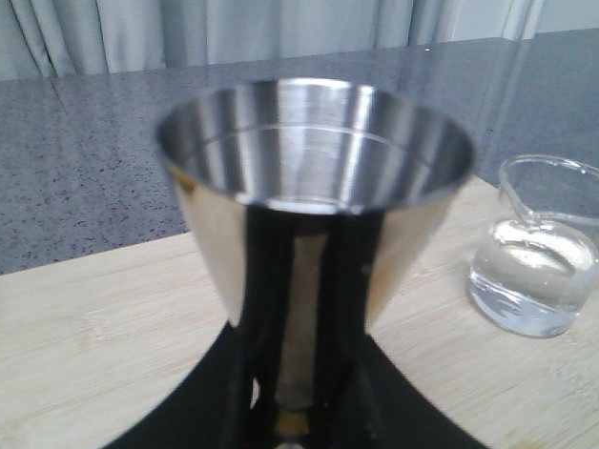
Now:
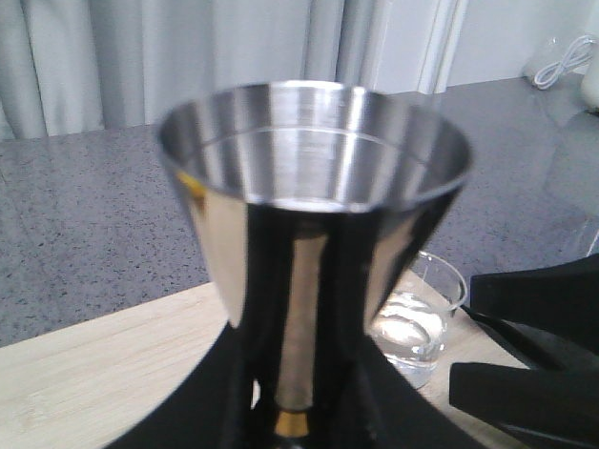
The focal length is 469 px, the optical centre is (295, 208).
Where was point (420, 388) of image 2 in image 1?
[556, 336]
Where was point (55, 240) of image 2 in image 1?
[116, 167]
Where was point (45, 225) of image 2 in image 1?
[106, 152]
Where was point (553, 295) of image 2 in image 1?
out of view
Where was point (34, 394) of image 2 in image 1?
[92, 312]
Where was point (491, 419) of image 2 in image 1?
out of view
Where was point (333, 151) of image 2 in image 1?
moved
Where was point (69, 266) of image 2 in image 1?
[130, 192]
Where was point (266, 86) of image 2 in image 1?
moved
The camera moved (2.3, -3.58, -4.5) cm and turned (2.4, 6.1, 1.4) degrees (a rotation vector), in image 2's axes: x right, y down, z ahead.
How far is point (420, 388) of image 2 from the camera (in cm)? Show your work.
In image 1: (556, 336)
Lens distortion: small
Corrected for the turn = (556, 336) rotated by (-2.4, -6.1, -1.4) degrees = (500, 345)
Shift in x = 500 - 420 = 80 px
Pixels from centre = 500 - 295 = 205 px
Depth = (focal length × move right - pixels from centre × move ahead) / shift = (469 × 2.3 - 205 × (-4.5)) / 80 = (1078.7 - (-922.5)) / 80 = 2001.2 / 80 = 25.0 cm
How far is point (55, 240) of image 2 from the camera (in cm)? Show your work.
In image 1: (116, 167)
Lens distortion: small
Corrected for the turn = (116, 167) rotated by (-2.4, -6.1, -1.4) degrees = (56, 190)
Shift in y = 190 - 240 = -50 px
Pixels from centre = 190 - 208 = -18 px
Depth = (focal length × move down - pixels from centre × move ahead) / shift = (469 × (-3.58) - (-18) × (-4.5)) / (-50) = (-1679.02 - 81) / (-50) = -1760.02 / (-50) = 35.2 cm
